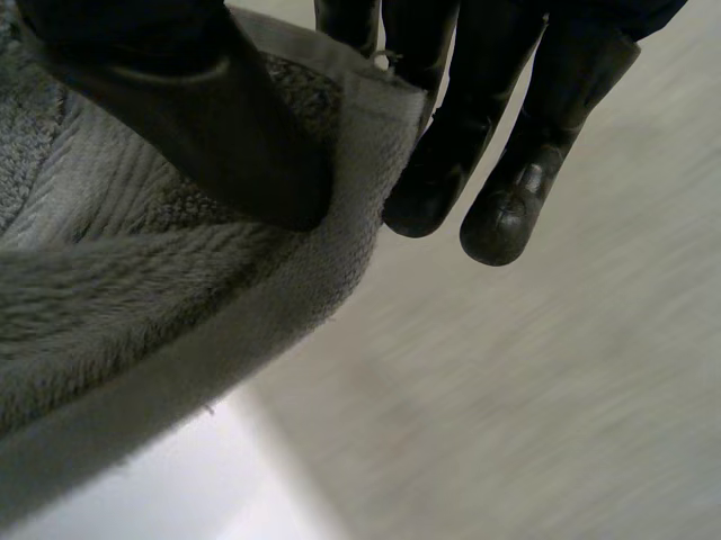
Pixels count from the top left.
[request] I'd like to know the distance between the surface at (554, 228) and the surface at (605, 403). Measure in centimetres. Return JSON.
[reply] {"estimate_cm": 19.9}
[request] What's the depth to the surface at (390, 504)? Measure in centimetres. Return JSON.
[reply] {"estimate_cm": 53.1}
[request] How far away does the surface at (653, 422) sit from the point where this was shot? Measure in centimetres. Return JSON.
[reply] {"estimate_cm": 46.8}
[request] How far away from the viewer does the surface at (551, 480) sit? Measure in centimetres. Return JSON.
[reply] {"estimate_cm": 48.9}
